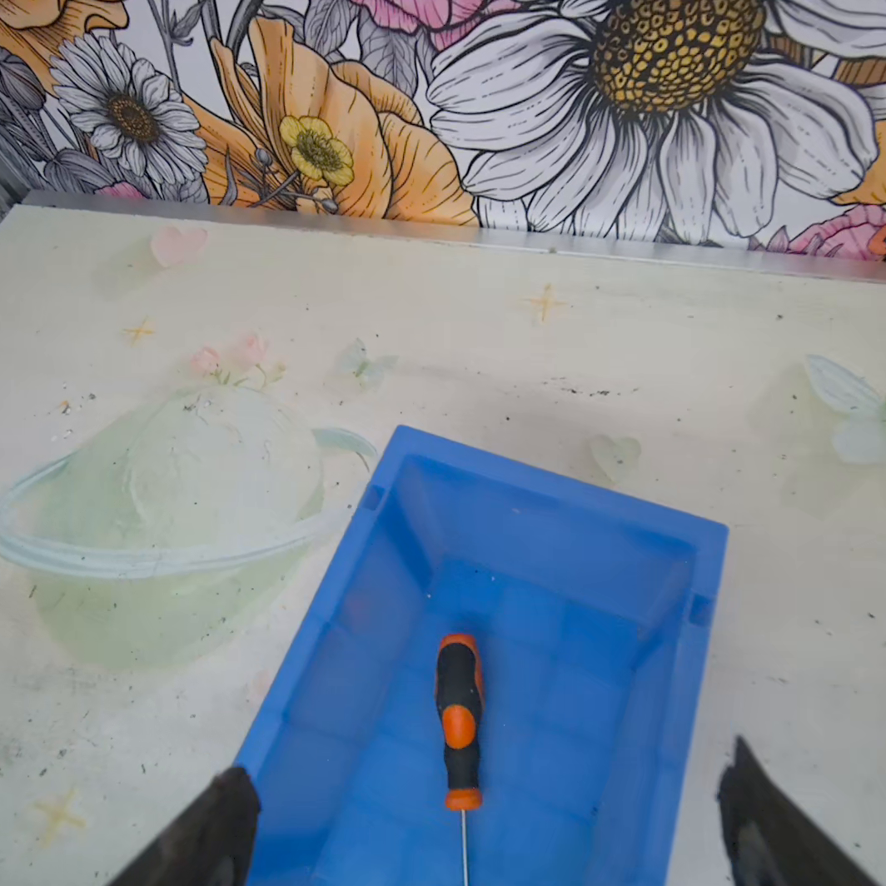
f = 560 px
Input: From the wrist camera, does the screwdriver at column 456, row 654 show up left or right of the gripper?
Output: Should be left.
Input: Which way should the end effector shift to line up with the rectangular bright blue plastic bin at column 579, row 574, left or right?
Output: For the rectangular bright blue plastic bin at column 579, row 574, it's right.
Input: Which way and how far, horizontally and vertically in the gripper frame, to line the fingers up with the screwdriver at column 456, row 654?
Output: The in-plane displacement from the gripper axis to the screwdriver at column 456, row 654 amounts to 1.5 cm to the left and 13.1 cm down.
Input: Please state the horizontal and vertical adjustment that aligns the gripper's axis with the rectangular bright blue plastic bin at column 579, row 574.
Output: To line the gripper up with the rectangular bright blue plastic bin at column 579, row 574 in its own frame, it should move 5.0 cm to the right and 9.4 cm down.
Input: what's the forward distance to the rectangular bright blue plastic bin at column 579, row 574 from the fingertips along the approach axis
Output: Something like 18.1 cm.
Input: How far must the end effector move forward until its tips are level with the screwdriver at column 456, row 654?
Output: About 16.7 cm along the axis.
